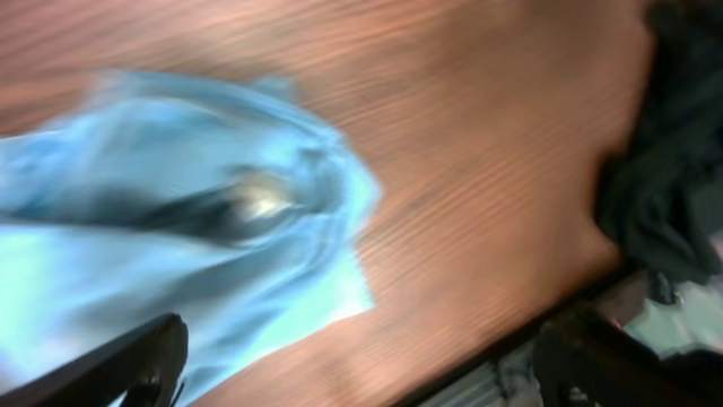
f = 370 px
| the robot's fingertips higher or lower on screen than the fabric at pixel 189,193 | Lower. |
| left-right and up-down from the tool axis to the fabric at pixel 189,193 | 4.2 in to the left, 0.9 in down. |
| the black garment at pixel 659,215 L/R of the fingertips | Right. |
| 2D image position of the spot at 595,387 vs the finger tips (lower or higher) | Lower. |
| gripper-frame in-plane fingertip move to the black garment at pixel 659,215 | 12.3 in to the right, 4.2 in down. |
